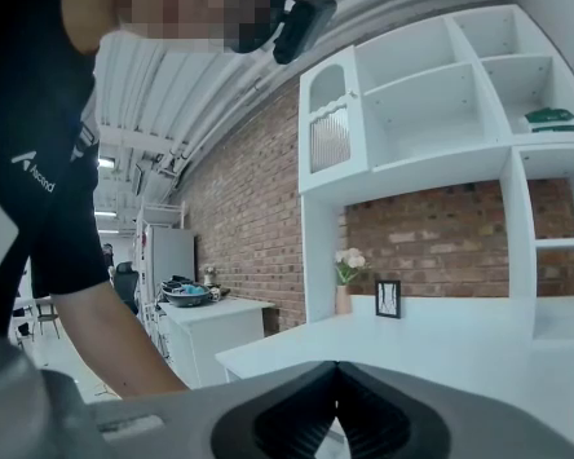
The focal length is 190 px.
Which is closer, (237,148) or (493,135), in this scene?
(493,135)

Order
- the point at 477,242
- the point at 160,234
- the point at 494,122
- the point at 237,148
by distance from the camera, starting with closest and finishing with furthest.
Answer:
the point at 494,122
the point at 477,242
the point at 237,148
the point at 160,234

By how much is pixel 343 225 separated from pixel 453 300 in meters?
0.637

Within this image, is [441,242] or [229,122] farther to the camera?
[229,122]

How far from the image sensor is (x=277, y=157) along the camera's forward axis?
1539 millimetres

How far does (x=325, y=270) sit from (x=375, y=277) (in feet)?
0.832

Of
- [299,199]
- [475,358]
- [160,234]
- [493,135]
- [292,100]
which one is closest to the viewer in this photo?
[475,358]

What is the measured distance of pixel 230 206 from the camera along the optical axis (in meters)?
2.019

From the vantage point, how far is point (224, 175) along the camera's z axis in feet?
7.338

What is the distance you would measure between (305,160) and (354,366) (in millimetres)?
799

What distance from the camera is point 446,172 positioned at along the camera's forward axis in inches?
19.78

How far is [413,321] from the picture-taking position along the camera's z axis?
567 millimetres

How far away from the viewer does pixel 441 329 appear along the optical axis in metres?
0.444

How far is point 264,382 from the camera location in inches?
2.86

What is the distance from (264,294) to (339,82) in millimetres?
1407

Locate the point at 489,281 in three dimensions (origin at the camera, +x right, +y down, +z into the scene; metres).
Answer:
(0.751, 0.173, 0.465)

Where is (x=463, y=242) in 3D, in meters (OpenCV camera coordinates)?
(0.683, 0.028, 0.566)

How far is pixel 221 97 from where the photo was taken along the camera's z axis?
6.242 feet

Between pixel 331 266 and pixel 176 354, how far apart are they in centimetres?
144.7

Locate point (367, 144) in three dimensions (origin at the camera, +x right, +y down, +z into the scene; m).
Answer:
(0.256, -0.296, 0.601)

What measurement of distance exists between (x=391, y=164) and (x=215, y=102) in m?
2.187

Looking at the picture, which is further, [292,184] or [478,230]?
[292,184]

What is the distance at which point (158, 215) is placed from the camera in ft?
10.212
